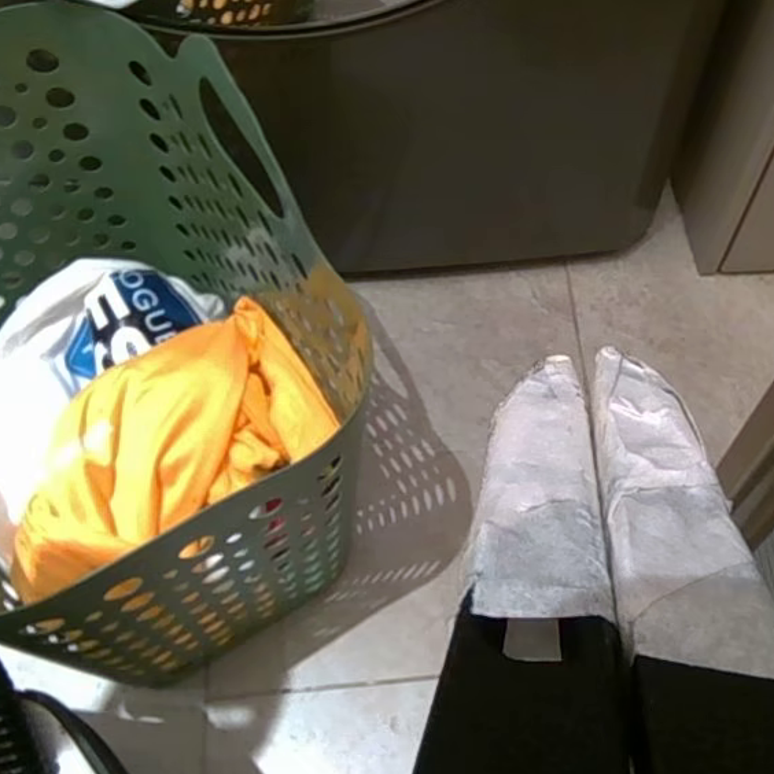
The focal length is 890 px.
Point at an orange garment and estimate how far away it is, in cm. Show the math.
Location: (201, 416)
Edges: (23, 513), (301, 361)
Span in pixels = sqrt((301 - 23)**2 + (513 - 361)**2) = 317 px
Physical span ~ 21.6 cm
Depth = focal length * physical span / span in pixels = 890 * 21.6 / 317 = 60.6 cm
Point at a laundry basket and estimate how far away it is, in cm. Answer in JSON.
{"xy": [11, 144], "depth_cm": 63.1}
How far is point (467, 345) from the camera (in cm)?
85.4
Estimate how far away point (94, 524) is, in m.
0.600
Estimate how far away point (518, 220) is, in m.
0.826
